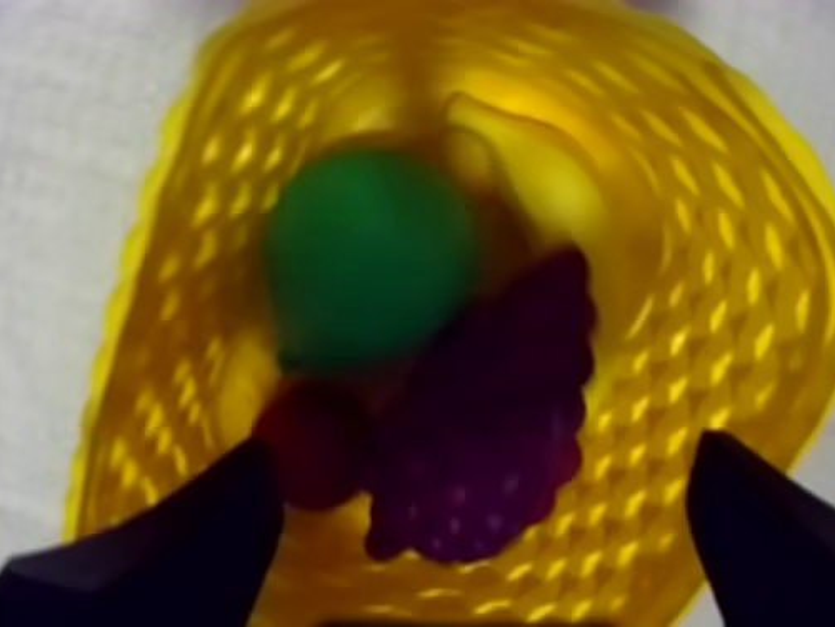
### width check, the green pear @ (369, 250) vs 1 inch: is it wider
yep

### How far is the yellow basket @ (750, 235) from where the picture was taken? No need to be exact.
~7 inches

